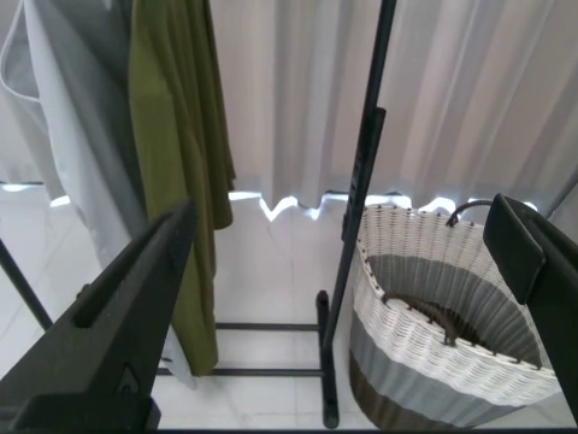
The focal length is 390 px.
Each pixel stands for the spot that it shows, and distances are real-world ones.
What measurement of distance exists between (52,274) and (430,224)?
1.146m

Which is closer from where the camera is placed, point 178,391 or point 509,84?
point 178,391

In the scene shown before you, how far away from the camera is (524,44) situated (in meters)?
1.179

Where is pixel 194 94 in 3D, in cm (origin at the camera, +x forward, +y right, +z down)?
(51.7, -12.3, -16.1)

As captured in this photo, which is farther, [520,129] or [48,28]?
[520,129]

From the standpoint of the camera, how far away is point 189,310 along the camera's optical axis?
2.094 feet

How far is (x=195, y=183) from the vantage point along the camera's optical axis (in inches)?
20.92

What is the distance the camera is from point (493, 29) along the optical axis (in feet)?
3.766

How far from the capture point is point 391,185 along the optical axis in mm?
1610

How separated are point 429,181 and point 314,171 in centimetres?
47.7

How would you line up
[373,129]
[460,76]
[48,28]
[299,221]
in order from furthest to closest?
[299,221]
[460,76]
[373,129]
[48,28]

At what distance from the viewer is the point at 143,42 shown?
0.420 m

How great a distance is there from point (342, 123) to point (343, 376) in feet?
2.804

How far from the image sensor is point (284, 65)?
1.242m

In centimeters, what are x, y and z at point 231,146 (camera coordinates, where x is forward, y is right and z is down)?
(146.2, -20.9, -26.3)

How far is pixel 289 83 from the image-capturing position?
1285mm

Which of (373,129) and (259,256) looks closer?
(373,129)

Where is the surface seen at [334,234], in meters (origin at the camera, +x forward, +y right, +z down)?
(1.473, 0.174, 0.065)

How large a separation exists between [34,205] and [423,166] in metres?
1.484

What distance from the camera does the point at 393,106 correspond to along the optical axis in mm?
1357

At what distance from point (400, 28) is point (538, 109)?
610 mm

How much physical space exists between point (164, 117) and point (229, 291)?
0.872 metres

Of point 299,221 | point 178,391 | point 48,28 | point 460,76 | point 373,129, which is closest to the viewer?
point 48,28
